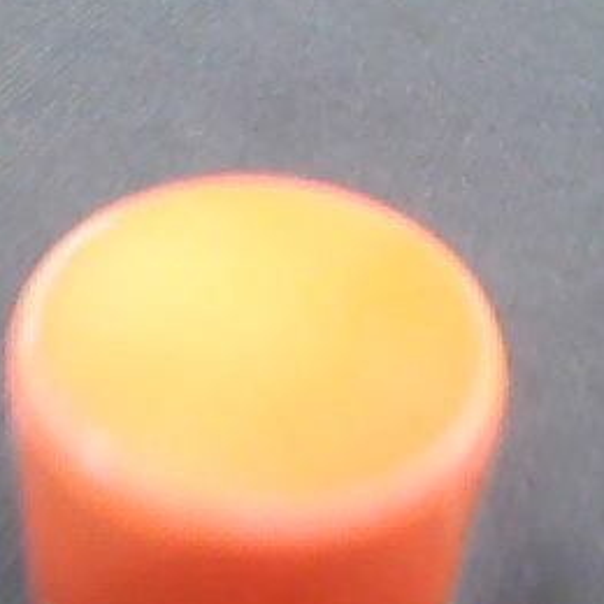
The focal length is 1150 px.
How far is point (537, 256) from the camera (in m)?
0.200
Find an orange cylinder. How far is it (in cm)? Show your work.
Position in the image: (254, 368)
Edges: (24, 518), (470, 518)
Apparent size = 470 - 24 = 446 px
True size ≈ 3.6 cm
Distance from the camera = focal length * true size / apparent size = 1150 * 3.6 / 446 = 9.3 cm
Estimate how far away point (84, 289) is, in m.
0.096
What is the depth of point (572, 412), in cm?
17.1
